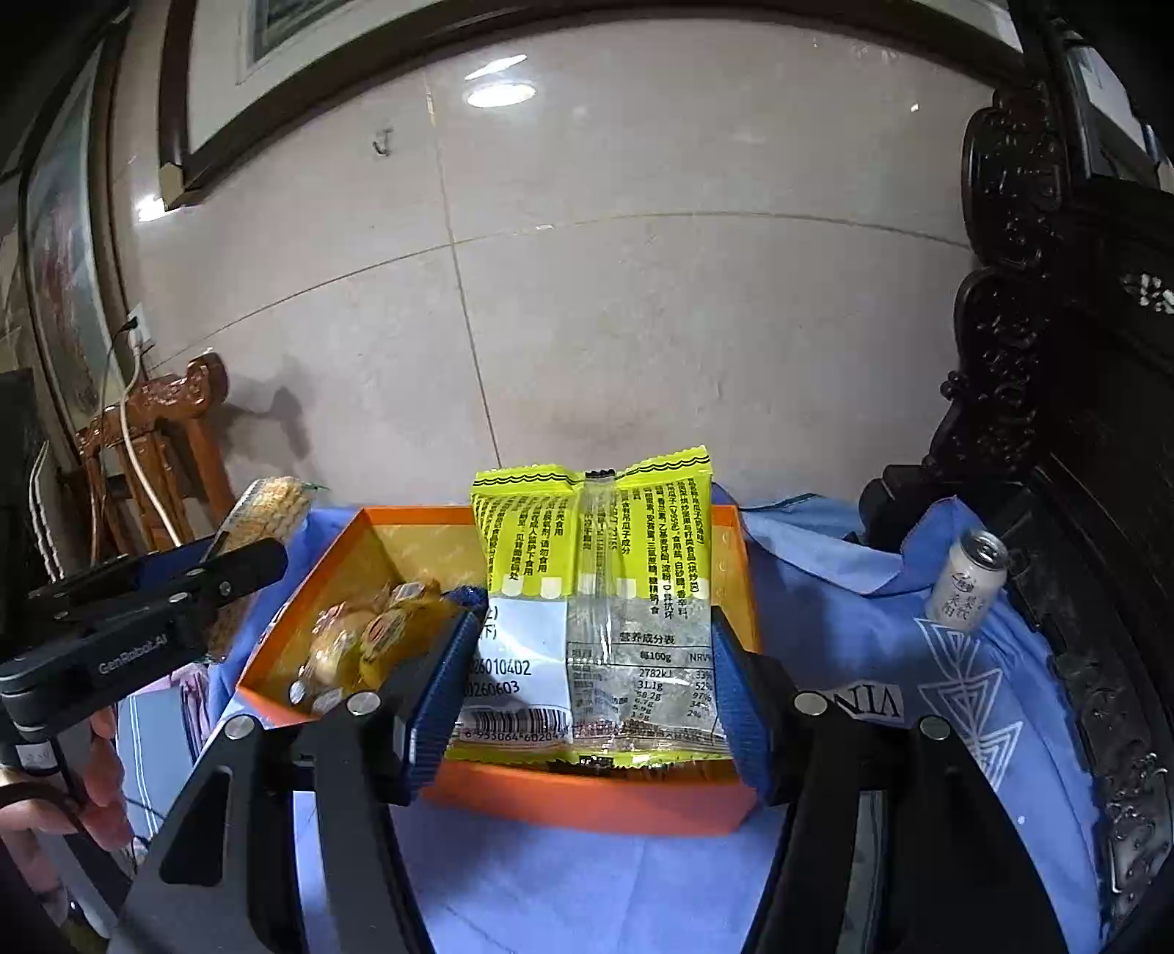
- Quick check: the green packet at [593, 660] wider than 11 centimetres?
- No.
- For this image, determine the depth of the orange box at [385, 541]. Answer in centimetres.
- About 41.0 centimetres.
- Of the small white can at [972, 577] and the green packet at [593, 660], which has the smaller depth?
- The green packet.
